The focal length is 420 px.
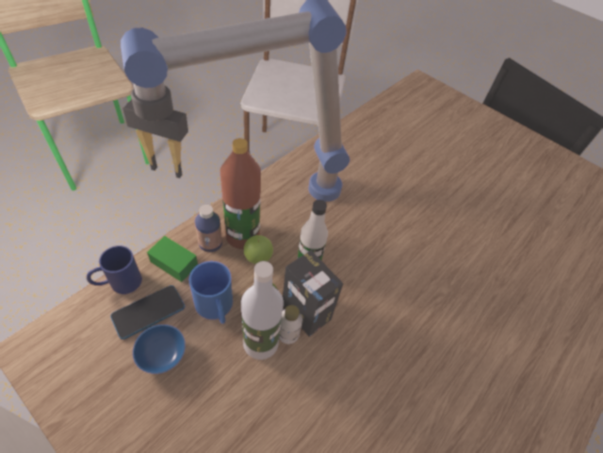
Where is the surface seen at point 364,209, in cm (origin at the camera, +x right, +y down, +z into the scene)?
(17.5, -4.6, 117.6)

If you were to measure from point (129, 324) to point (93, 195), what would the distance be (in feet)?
4.564

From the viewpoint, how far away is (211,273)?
93.9 cm

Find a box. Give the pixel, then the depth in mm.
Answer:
[311, 291], 814 mm

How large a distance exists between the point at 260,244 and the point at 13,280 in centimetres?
136.5

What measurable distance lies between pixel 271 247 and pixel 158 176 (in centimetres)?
139.8

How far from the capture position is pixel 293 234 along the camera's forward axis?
1102 mm

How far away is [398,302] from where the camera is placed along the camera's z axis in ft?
3.304

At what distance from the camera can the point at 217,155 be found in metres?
2.329

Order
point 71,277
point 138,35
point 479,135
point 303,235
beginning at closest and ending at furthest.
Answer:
point 138,35, point 303,235, point 479,135, point 71,277

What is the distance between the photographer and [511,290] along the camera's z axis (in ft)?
3.470

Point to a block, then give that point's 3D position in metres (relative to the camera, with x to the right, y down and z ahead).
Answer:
[172, 259], at (-0.298, 0.075, 0.973)

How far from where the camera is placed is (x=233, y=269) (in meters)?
1.021

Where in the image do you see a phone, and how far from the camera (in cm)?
[147, 311], 92.6 cm

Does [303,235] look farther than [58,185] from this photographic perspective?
No

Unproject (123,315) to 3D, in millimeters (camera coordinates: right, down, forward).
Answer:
(-387, 194, 916)

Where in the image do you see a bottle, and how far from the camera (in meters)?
(315, 231), 0.906 meters

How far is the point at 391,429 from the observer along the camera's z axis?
831mm

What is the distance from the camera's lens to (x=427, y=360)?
92.6 cm

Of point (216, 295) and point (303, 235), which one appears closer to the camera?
point (216, 295)

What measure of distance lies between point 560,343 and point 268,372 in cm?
67.9
